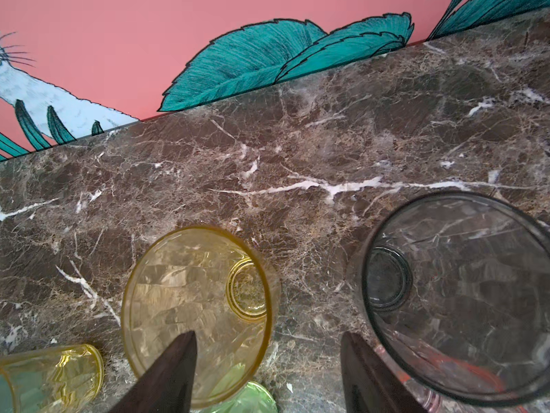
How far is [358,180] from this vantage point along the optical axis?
261 mm

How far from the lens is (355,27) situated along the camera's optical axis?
0.273 metres

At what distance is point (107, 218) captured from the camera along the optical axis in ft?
0.974

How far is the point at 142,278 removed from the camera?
4.91 inches

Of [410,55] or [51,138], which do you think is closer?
[410,55]

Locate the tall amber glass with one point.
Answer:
(196, 314)

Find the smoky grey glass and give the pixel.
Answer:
(468, 286)

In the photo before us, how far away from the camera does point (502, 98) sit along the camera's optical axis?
0.258 m

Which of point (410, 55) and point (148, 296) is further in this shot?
point (410, 55)

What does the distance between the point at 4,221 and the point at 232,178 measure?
1.135 ft

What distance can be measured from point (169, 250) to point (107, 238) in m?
0.224

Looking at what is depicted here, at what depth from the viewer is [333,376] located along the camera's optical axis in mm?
221

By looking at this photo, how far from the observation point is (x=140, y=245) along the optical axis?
282 millimetres

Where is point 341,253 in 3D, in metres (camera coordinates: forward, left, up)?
(0.246, -0.069, -0.047)

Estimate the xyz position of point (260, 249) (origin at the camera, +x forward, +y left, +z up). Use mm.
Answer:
(259, 17, -46)

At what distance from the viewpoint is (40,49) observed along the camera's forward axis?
232mm

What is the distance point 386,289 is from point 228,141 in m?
0.237

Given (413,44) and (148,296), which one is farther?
(413,44)

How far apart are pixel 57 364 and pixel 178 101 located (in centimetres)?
31.0
